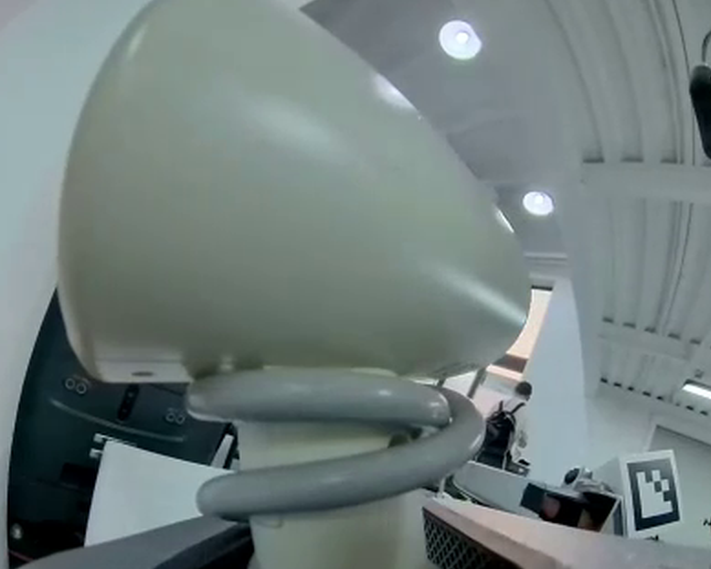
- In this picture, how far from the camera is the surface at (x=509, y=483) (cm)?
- Approx. 15.5 centimeters
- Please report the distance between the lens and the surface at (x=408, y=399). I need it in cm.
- Approx. 6.3 centimeters
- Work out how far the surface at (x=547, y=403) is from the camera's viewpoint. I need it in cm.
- Approx. 361.4 centimeters
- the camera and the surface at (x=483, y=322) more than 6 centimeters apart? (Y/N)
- Y
